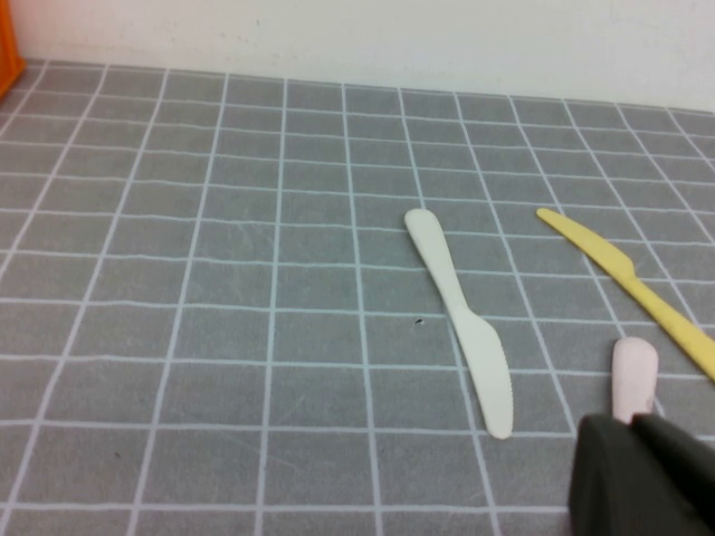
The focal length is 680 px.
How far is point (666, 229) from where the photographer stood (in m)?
0.479

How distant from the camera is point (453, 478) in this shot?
30.5cm

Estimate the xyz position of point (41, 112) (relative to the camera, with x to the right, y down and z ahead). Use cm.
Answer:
(-23.3, -12.7, 50.8)

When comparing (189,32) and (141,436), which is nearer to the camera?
(141,436)

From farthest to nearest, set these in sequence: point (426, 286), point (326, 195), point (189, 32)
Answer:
point (189, 32) → point (326, 195) → point (426, 286)

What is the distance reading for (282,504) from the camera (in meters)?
0.287

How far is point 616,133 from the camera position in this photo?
583 mm

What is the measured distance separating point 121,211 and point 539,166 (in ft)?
1.014

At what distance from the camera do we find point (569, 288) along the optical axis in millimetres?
417

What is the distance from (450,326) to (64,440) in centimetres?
20.3

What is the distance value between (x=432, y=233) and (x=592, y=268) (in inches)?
4.10

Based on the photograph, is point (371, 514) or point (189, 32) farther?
point (189, 32)

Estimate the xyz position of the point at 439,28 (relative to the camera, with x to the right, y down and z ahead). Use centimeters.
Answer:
(7.0, -21.2, 56.9)

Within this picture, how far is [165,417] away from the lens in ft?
1.027

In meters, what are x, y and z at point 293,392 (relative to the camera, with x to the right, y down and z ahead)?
(-0.030, 0.054, 0.332)

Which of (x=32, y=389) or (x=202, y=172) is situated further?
(x=202, y=172)

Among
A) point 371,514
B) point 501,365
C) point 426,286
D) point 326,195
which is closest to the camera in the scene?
point 371,514

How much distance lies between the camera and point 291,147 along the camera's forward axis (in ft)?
1.668

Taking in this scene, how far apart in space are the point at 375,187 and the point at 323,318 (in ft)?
0.466

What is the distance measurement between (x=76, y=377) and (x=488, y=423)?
7.80 inches

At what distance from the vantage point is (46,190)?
436 millimetres

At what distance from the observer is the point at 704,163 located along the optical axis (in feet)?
1.833

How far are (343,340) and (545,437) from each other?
4.44 inches
